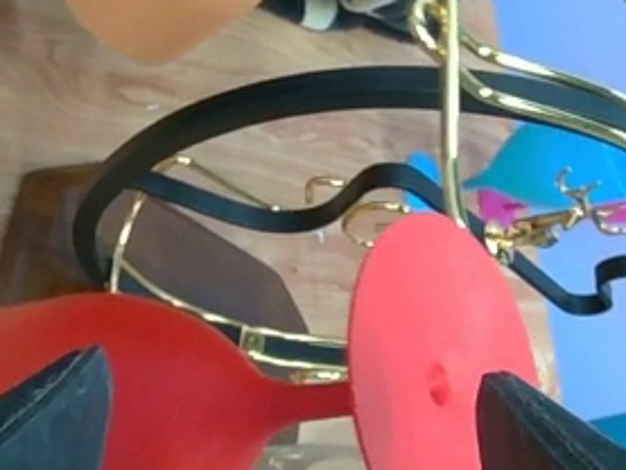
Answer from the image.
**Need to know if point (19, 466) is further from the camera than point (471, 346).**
No.

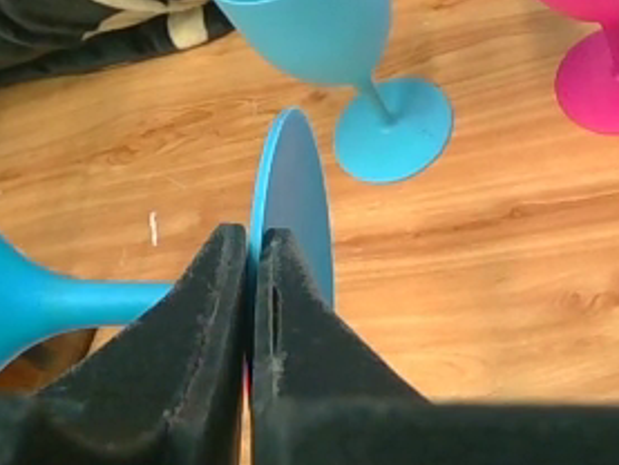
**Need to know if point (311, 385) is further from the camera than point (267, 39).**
No.

